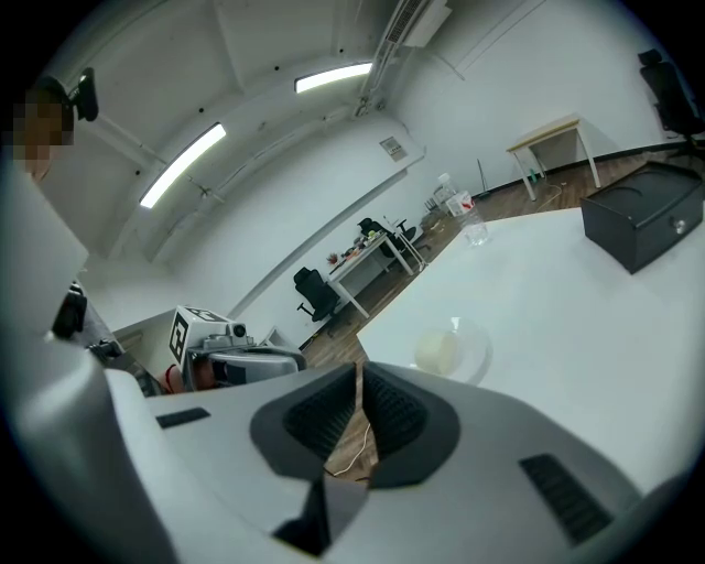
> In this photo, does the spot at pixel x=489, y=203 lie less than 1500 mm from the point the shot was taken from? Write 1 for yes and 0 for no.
0
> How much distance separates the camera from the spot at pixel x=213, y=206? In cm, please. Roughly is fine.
Somewhere near 228 cm.
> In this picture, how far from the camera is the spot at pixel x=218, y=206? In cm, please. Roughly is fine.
That's 235 cm.
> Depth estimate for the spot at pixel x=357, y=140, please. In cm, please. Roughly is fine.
It's about 278 cm away.
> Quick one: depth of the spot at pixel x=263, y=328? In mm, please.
Roughly 2735 mm from the viewpoint.
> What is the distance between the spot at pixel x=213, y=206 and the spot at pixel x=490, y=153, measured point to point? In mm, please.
Somewhere around 5077 mm.
